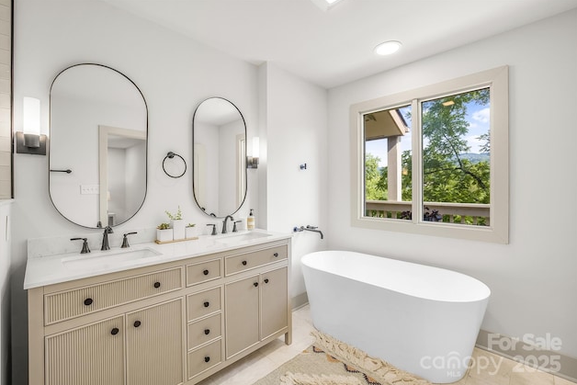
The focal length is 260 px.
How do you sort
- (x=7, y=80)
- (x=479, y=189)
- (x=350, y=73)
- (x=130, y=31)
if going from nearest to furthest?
(x=7, y=80), (x=130, y=31), (x=479, y=189), (x=350, y=73)

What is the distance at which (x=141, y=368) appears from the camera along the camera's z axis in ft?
4.90

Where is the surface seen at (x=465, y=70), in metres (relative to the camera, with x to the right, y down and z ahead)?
(1.62, -1.12, 2.42)

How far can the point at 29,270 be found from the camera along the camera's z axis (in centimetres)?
136

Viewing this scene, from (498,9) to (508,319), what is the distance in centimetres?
243

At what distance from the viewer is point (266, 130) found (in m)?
2.75

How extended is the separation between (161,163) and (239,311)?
1306 mm

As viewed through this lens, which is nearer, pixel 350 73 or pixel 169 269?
pixel 169 269

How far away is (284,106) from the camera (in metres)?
2.92

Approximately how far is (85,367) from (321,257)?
214 centimetres

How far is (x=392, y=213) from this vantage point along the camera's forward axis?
3.05m

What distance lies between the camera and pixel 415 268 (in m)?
2.61

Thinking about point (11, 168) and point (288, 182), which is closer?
point (11, 168)

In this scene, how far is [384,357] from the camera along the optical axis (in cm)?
207

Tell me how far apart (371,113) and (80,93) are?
2.77 metres

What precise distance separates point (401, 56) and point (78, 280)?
308 cm

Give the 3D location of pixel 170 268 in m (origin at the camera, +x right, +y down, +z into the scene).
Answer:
(-0.71, 0.46, 1.61)

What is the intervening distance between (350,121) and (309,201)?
1109 mm

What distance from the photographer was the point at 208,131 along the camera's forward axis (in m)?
2.42

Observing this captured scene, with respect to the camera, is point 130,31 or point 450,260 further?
point 450,260

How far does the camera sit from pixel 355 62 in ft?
8.94

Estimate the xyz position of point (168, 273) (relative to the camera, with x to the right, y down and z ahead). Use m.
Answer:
(-0.72, 0.49, 1.60)

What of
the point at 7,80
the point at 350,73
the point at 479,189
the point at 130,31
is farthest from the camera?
the point at 350,73
